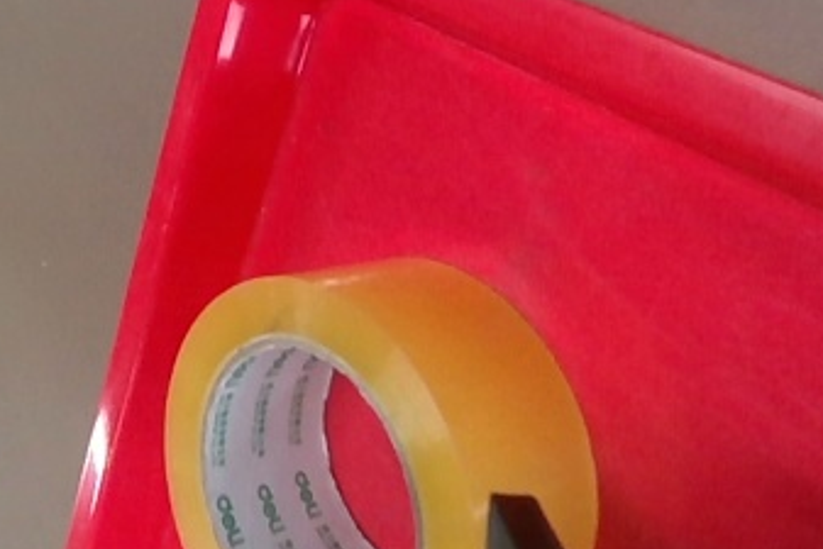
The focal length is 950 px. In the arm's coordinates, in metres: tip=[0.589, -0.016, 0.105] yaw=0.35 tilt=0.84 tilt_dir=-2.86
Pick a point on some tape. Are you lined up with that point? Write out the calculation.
Tape: pixel (470, 374)
Going straight down, the gripper lands at: (443, 430)
Offset right in the picture ≈ -0.003 m
Offset up in the picture ≈ 0.010 m
Picture right, in the arm's axes = (cos(yaw), sin(yaw)) = (cos(0.35), sin(0.35)) = (0.939, 0.343)
Picture up, in the arm's axes = (-sin(yaw), cos(yaw)) = (-0.343, 0.939)
Move = offset right × picture right + offset up × picture up = -0.003 × (0.939, 0.343) + 0.010 × (-0.343, 0.939) = (-0.006, 0.008) m
Goal = tip + move = (0.589, -0.016) + (-0.006, 0.008) = (0.583, -0.008) m
Length of the move = √((-0.006)² + 0.008²) = 0.010 m
Lined up (within 0.02 m)? 0.010 < 0.02, so yes
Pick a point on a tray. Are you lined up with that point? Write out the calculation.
Tray: pixel (714, 218)
Going straight down, the gripper lands at: (443, 430)
Offset right in the picture ≈ 0.039 m
Offset up in the picture ≈ 0.046 m
Picture right, in the arm's axes = (cos(yaw), sin(yaw)) = (cos(0.35), sin(0.35)) = (0.939, 0.343)
Picture up, in the arm's axes = (-sin(yaw), cos(yaw)) = (-0.343, 0.939)
Move = offset right × picture right + offset up × picture up = 0.039 × (0.939, 0.343) + 0.046 × (-0.343, 0.939) = (0.021, 0.057) m
Goal = tip + move = (0.589, -0.016) + (0.021, 0.057) = (0.610, 0.041) m
Length of the move = √(0.021² + 0.057²) = 0.061 m
Lined up (within 0.02 m)? 0.061 ≥ 0.02, so no
